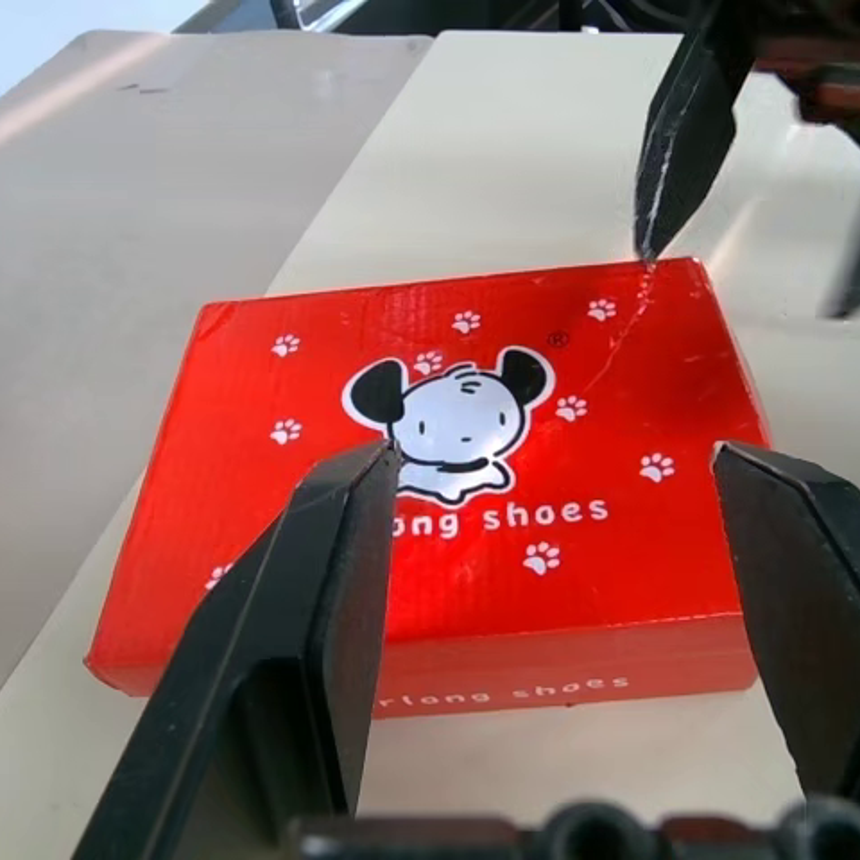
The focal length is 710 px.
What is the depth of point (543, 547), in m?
0.208
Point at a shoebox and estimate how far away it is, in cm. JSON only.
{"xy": [558, 404], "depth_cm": 24.3}
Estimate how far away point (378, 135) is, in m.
0.513
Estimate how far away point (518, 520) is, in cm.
21.5
